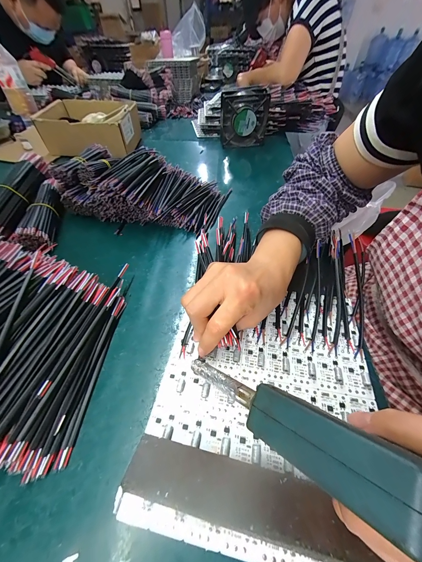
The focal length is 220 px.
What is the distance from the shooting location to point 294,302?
0.931 feet

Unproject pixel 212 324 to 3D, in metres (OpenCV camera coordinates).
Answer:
(0.002, 0.039, 0.203)

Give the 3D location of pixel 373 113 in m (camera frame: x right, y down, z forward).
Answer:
(0.177, -0.182, 0.242)

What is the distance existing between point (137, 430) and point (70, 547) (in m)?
0.075

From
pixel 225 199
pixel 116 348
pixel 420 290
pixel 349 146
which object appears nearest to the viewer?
pixel 420 290

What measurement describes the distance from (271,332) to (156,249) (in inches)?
8.75

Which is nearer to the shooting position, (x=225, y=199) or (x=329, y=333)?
(x=329, y=333)

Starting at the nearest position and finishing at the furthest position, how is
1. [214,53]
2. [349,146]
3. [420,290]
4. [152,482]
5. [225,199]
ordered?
[152,482] < [420,290] < [349,146] < [225,199] < [214,53]

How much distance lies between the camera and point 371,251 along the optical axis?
257mm

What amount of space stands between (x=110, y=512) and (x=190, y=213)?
0.373 m

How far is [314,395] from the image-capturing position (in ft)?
0.697

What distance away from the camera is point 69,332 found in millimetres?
233

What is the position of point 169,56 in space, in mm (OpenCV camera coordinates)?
(-265, -1445, 1429)

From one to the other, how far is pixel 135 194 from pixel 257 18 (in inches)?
46.77

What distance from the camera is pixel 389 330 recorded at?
0.307m

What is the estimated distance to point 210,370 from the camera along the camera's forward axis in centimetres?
18.3

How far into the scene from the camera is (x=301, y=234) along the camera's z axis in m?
0.276

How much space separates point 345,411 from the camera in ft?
0.663

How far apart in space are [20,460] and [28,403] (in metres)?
0.040

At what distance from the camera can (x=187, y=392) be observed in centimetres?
21.7

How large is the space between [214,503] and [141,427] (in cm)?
8.3

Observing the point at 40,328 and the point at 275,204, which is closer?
the point at 40,328

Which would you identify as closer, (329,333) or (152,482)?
(152,482)
